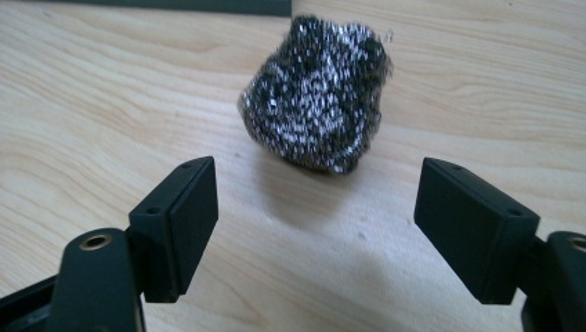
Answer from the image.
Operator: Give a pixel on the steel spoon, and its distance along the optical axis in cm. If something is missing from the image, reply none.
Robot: none
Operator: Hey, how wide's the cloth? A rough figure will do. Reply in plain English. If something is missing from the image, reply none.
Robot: none
